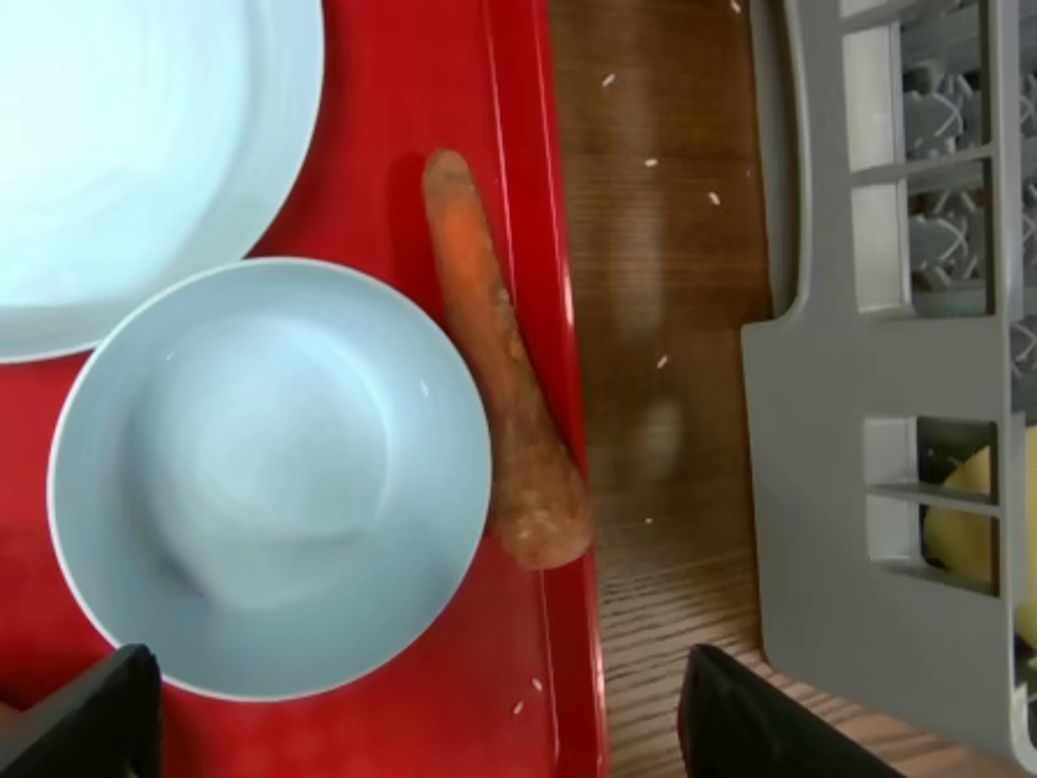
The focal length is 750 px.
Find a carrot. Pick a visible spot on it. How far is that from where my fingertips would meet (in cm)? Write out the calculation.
Where the fingertips would meet: pixel (419, 685), depth ~ 9.5 cm
Carrot: pixel (542, 524), depth ~ 24.6 cm
Ahead = object depth - fingertip depth = 24.6 - 9.5 = 15.1 cm
Right of the fingertips ~ 3.9 cm
Down from the fingertips ~ 0.1 cm
Total distance = sqrt(ahead**2 + right**2 + down**2) = sqrt(15.1**2 + 3.9**2 + 0.1**2) = 15.6 cm
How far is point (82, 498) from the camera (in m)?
0.194
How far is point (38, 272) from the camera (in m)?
0.212
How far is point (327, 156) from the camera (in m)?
0.244
